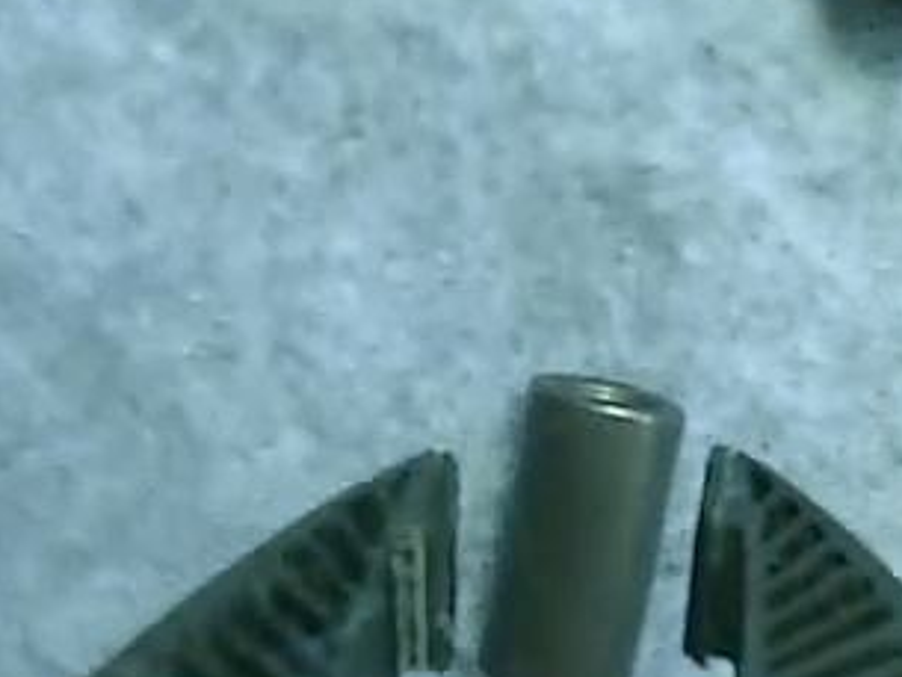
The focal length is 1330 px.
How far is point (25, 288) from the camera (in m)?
0.164
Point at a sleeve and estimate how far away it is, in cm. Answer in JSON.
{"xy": [581, 527], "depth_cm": 14.6}
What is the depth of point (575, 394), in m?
0.149
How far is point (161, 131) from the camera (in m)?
0.161
